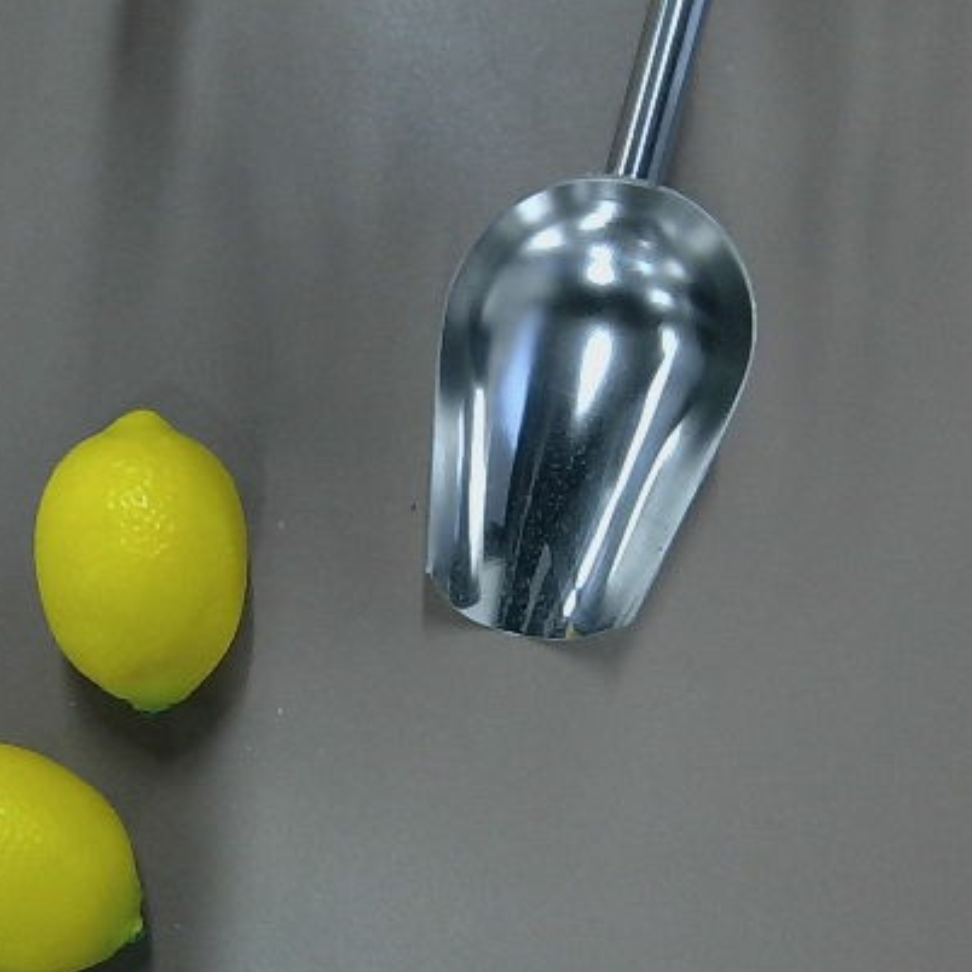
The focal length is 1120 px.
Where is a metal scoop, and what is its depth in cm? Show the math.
Location: (600, 305)
Endpoints: (453, 280), (752, 323)
Size in pixels = sqrt((752 - 453)**2 + (323 - 280)**2) = 302 px
Actual size ~ 9.4 cm
Depth = focal length * actual size / size in pixels = 1120 * 9.4 / 302 = 34.9 cm
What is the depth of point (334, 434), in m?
0.39
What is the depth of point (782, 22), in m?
0.40
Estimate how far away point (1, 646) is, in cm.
38.5
